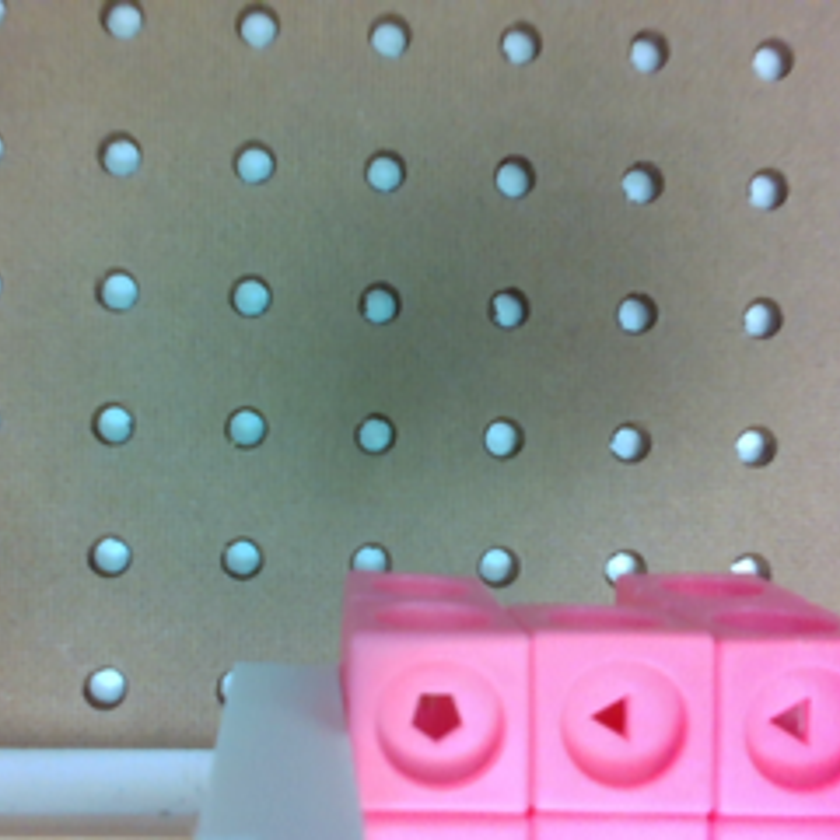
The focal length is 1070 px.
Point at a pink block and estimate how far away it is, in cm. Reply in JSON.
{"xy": [624, 722], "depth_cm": 11.9}
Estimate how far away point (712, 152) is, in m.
0.213
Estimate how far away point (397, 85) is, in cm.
20.7
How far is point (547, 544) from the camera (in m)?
0.212
